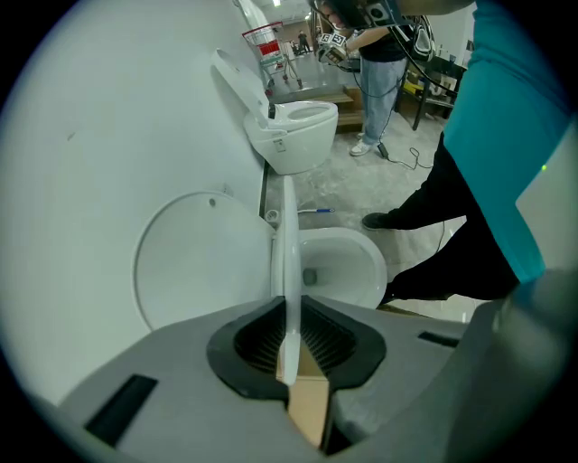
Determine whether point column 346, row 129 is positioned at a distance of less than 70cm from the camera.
no
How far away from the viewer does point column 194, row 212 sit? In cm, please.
21.8
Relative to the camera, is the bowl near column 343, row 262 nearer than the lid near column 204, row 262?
no
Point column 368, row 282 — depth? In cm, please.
44.5
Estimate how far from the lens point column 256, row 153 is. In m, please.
1.000
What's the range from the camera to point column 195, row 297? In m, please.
0.193
